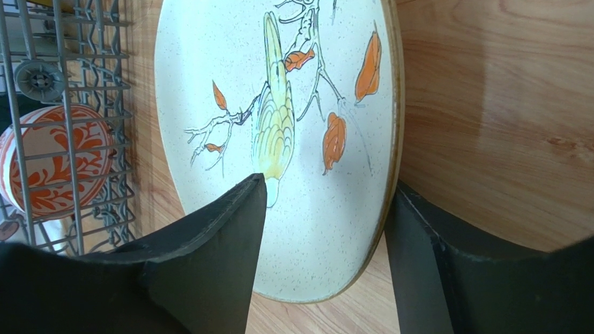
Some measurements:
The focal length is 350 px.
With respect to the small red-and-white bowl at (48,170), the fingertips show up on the right side of the frame.
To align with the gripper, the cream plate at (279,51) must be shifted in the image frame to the right.
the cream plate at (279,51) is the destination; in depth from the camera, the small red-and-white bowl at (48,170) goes closer
